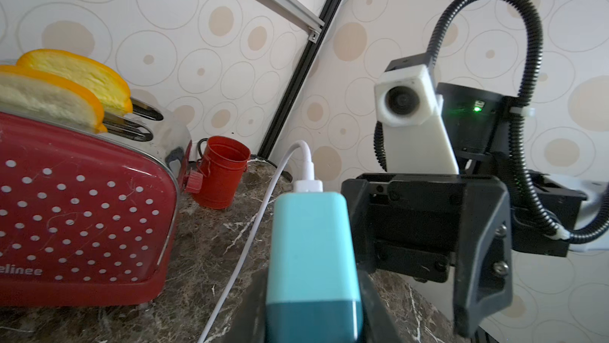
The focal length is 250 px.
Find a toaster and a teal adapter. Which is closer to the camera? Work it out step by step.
Toaster: at (61, 214), depth ≈ 24.3 cm
Teal adapter: at (310, 251), depth ≈ 7.6 cm
Comparison: 7.6 < 24.3
Answer: teal adapter
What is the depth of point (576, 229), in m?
0.22
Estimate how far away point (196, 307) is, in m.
0.36
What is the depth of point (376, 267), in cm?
19.4
